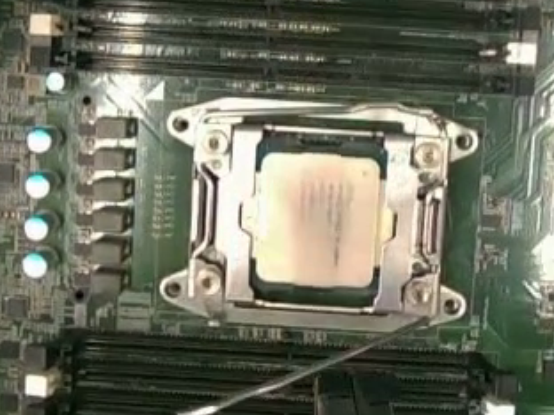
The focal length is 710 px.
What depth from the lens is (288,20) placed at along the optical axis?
0.750ft

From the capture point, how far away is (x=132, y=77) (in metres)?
0.236

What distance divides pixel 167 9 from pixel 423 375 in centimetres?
15.1

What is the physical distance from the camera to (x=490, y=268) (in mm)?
241

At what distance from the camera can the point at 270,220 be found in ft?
0.765

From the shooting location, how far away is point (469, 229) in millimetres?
239

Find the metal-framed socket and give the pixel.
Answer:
[210,231]

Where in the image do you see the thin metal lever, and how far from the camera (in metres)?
(258, 391), 0.246 metres

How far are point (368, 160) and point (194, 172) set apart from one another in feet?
0.189

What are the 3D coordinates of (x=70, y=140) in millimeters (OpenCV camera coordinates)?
(-70, -23, 240)

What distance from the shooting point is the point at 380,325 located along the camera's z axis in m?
0.244

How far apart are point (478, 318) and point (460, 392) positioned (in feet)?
0.084

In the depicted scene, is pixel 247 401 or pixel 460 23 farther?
pixel 247 401

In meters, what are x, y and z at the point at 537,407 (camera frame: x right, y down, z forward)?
(0.091, 0.069, 0.248)

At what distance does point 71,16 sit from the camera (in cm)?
22.2

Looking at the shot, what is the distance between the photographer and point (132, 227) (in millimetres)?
244

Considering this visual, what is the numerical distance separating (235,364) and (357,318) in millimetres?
45
